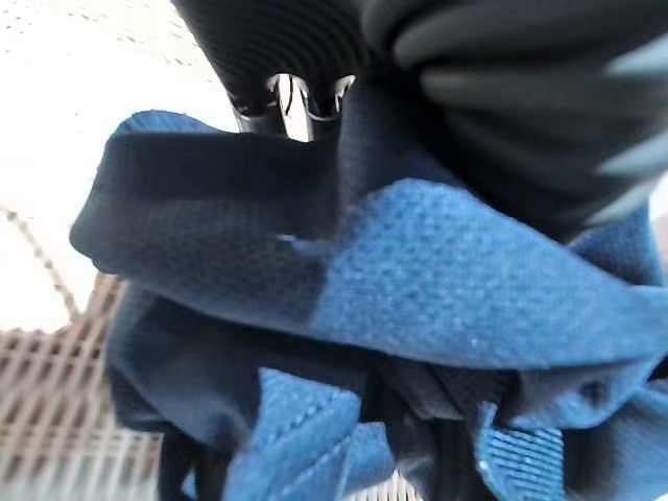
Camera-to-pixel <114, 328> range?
66 millimetres
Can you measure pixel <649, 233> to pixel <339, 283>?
62 millimetres
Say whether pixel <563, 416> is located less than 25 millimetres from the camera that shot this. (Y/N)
N
